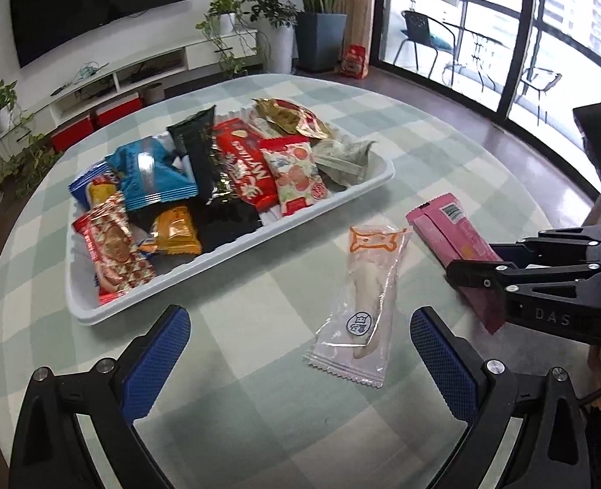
- nearest to cam (the spot at (x=321, y=378)|the spot at (x=386, y=129)): spot at (x=321, y=378)
- real distance the spot at (x=386, y=129) to the spot at (x=457, y=110) (cm): 197.2
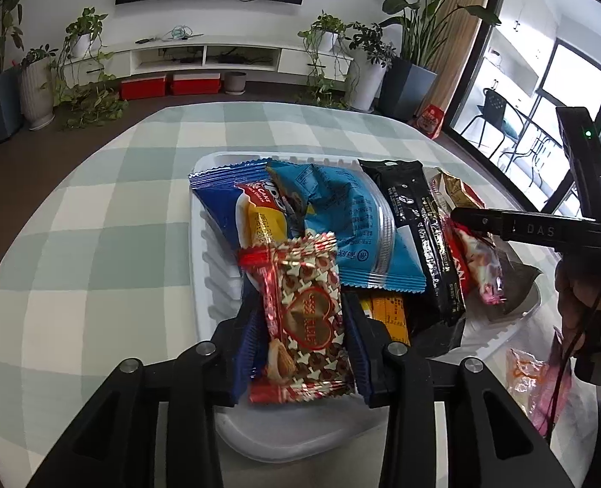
- nearest to cam (the spot at (x=494, y=188)|the spot at (x=174, y=77)): spot at (x=494, y=188)
- real distance the spot at (x=189, y=108) to the spot at (x=174, y=77) (cm): 158.9
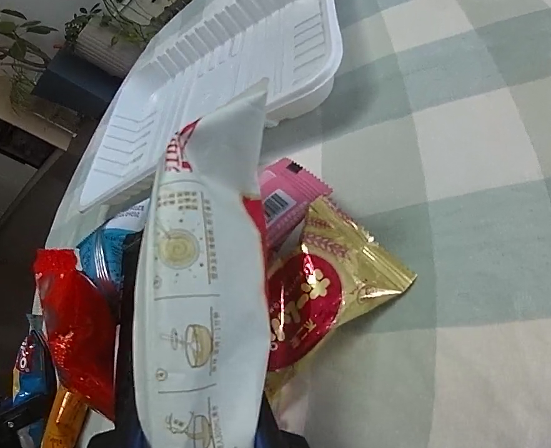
- nearest to cam (the spot at (x=348, y=77)|the spot at (x=405, y=147)): spot at (x=405, y=147)
- real distance the spot at (x=9, y=238) to the spot at (x=348, y=77) (cm): 392.7
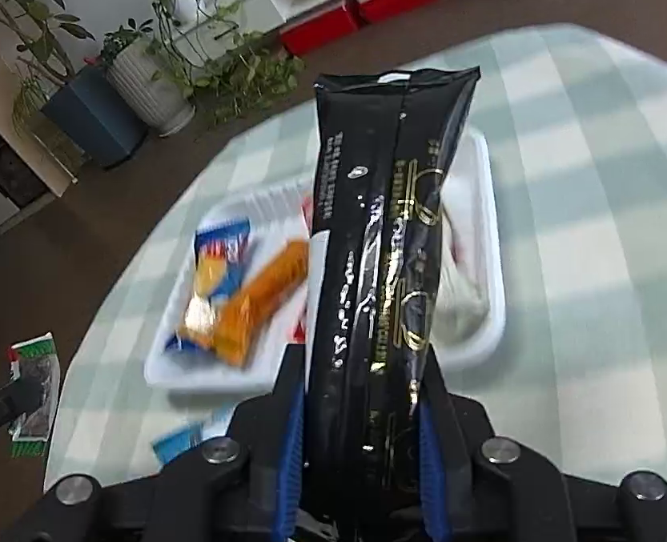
- nearest to cam (the spot at (x=320, y=185)|the spot at (x=540, y=1)): spot at (x=320, y=185)
- real distance the spot at (x=157, y=436) to the spot at (x=457, y=206) (cm): 29.4
